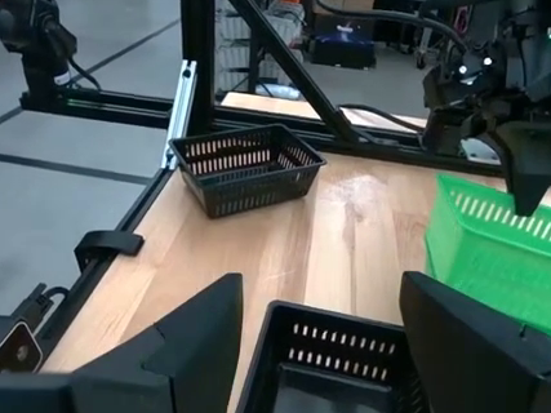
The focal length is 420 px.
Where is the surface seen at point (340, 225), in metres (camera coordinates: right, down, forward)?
(0.071, 0.021, 0.466)

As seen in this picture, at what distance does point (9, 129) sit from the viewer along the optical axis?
2331 millimetres

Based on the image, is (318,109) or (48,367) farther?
(318,109)

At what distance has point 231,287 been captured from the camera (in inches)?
3.73

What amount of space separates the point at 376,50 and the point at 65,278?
3530 mm

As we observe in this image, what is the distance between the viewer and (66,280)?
144.0 cm

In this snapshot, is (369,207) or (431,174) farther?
(431,174)

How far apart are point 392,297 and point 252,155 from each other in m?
0.261

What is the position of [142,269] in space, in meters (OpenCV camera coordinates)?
(-0.122, 0.058, 0.387)

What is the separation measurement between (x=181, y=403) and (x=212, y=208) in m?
0.385

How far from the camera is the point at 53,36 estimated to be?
583 millimetres

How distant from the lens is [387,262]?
1.382 ft

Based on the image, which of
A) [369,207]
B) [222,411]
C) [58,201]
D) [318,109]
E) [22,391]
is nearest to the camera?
[22,391]

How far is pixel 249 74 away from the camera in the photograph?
2489 millimetres

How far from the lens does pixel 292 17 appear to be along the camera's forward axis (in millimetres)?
2515

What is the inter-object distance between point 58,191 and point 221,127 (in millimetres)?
1542

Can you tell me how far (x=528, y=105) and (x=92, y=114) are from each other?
1.873 ft

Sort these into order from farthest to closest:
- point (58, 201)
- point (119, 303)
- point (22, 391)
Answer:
point (58, 201)
point (119, 303)
point (22, 391)

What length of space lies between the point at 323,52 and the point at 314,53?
0.075m

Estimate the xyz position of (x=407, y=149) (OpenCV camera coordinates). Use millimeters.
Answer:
(186, -81, 594)

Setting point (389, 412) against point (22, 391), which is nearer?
point (22, 391)

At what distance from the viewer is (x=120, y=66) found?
3.095 metres

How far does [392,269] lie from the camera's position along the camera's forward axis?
1.360ft
